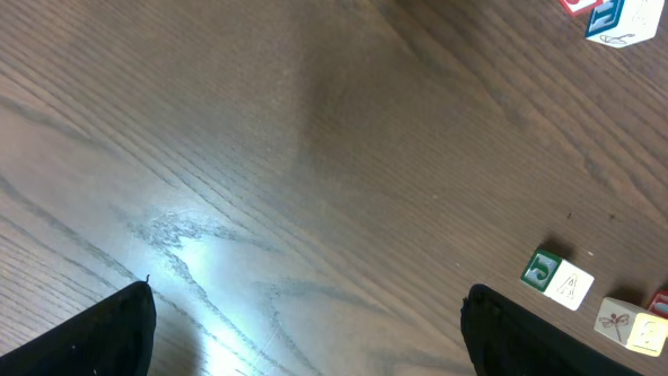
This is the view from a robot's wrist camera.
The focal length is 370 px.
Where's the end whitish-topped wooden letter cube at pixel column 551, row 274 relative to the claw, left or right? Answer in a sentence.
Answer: Relative to the gripper, the end whitish-topped wooden letter cube at pixel column 551, row 274 is on the right.
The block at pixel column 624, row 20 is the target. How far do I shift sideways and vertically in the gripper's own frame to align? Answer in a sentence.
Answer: In the gripper's own frame, pointing the fingers straight at the block at pixel column 624, row 20 calls for a shift of 22.5 cm right and 5.6 cm up.
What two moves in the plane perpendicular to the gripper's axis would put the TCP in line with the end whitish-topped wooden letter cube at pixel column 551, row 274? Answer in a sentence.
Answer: The in-plane displacement from the gripper axis to the end whitish-topped wooden letter cube at pixel column 551, row 274 amounts to 18.1 cm right and 11.6 cm down.
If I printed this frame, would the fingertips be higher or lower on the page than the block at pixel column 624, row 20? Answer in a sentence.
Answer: The fingertips are lower in the frame.
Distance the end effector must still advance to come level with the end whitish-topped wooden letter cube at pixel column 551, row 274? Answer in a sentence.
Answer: Moving straight along its axis, the tool tip reaches the level of the end whitish-topped wooden letter cube at pixel column 551, row 274 after 14.0 cm.
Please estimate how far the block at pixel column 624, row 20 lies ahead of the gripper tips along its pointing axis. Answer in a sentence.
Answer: The approach depth from the fingertips to the block at pixel column 624, row 20 is about 21.1 cm.
